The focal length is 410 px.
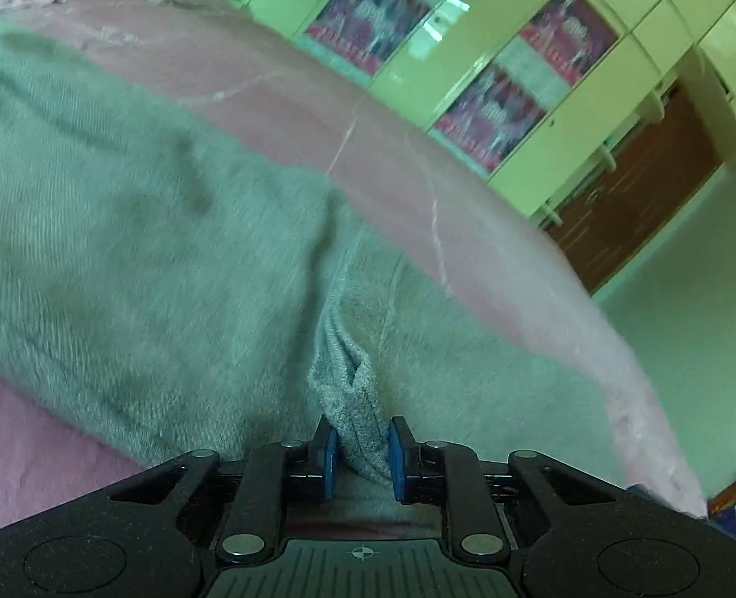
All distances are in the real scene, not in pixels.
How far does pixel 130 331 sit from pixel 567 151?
7.200 ft

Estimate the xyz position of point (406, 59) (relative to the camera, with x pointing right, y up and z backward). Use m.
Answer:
(0.177, 1.086, -1.623)

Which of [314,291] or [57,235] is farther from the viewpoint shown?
[314,291]

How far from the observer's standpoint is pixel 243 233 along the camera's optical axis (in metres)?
0.19

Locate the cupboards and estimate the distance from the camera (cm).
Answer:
(636, 89), 159.7 cm

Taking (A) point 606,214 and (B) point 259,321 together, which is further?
(A) point 606,214

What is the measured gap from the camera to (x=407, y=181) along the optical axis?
55.6 centimetres

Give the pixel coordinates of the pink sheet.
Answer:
[418, 171]

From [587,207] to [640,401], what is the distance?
2163 millimetres

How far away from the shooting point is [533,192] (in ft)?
6.52

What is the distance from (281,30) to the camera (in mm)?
1528

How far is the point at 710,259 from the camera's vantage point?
6.888 feet

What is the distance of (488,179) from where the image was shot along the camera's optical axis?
1960 mm

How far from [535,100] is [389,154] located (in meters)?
1.54

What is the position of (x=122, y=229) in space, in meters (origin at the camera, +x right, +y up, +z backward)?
(-0.095, 0.029, -0.138)

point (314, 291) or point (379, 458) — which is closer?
point (379, 458)

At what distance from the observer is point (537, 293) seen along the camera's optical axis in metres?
0.63

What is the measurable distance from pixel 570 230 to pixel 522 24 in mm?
1483

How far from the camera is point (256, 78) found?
48.6cm
